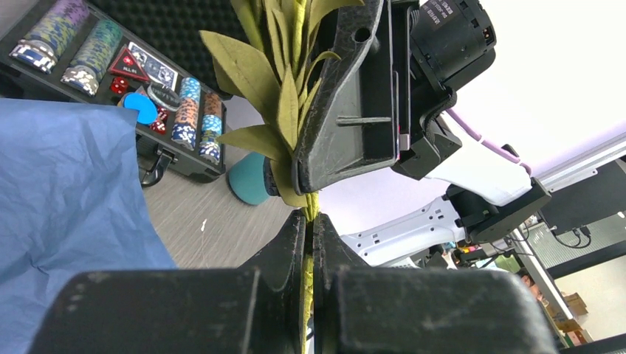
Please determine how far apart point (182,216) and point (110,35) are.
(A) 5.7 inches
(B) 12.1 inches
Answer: (B)
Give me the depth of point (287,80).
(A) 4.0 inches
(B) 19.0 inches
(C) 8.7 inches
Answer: (A)
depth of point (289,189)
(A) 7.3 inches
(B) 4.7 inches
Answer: (B)
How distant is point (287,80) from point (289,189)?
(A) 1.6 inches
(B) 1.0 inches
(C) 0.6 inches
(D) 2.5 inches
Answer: (A)
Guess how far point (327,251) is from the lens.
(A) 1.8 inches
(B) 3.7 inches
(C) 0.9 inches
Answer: (B)
